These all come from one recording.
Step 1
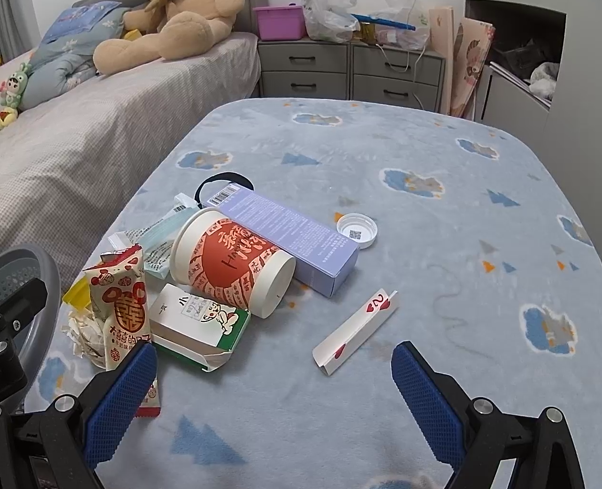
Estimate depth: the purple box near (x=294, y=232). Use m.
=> Roughly 0.25 m.
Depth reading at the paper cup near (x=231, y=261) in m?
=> Approximately 0.20 m.
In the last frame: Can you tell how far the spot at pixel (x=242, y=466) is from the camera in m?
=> Estimated at 0.15 m.
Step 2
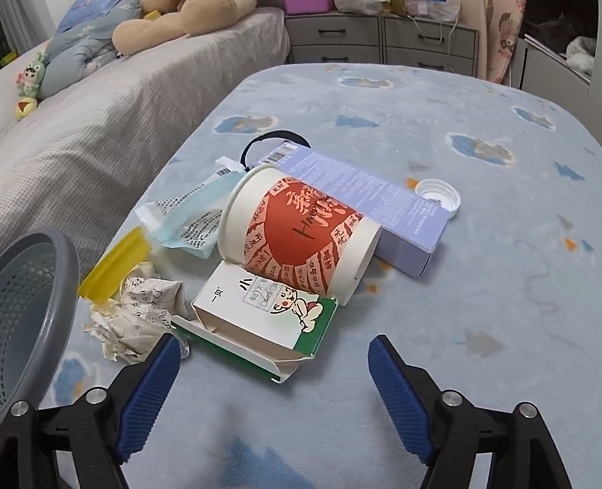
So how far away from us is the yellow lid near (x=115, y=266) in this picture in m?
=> Depth: 0.16 m.
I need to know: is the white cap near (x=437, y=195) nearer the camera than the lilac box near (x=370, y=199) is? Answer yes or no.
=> No.
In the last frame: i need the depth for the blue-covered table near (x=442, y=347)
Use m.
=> Approximately 0.16 m.
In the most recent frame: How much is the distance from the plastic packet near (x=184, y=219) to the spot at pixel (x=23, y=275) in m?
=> Approximately 0.33 m.
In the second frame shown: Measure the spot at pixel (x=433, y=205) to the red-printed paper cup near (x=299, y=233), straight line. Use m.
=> It comes to 0.10 m.
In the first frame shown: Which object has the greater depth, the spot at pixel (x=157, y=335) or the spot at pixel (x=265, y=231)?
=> The spot at pixel (x=265, y=231).
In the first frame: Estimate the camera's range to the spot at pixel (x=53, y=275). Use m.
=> Depth: 0.24 m.
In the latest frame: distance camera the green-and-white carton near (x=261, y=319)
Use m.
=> Approximately 0.16 m.
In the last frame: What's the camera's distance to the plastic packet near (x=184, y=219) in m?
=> 0.20 m from the camera.
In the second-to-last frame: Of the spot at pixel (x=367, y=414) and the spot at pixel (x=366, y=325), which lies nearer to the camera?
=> The spot at pixel (x=367, y=414) sits closer.
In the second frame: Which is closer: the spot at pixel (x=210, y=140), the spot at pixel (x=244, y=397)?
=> The spot at pixel (x=244, y=397) is closer.
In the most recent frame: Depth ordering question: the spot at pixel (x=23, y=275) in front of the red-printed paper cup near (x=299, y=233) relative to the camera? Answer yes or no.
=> No.
